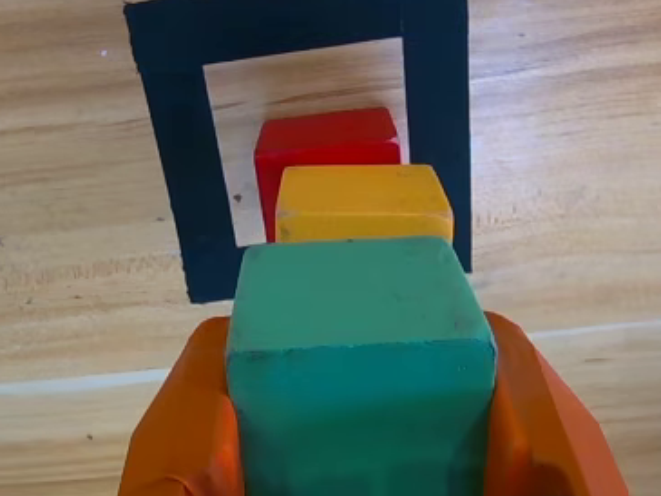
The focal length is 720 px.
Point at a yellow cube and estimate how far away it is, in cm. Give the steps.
Location: (388, 201)
Endpoints: (277, 203), (448, 203)
Size in the image = 448 - 277 = 171 px
Real size: about 3.8 cm
Depth = focal length * real size / size in the image = 720 * 3.8 / 171 = 16.0 cm
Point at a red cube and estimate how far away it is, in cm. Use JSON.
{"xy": [355, 134], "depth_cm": 20.3}
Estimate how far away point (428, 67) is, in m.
0.221
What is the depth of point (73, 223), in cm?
24.8
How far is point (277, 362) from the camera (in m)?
0.110
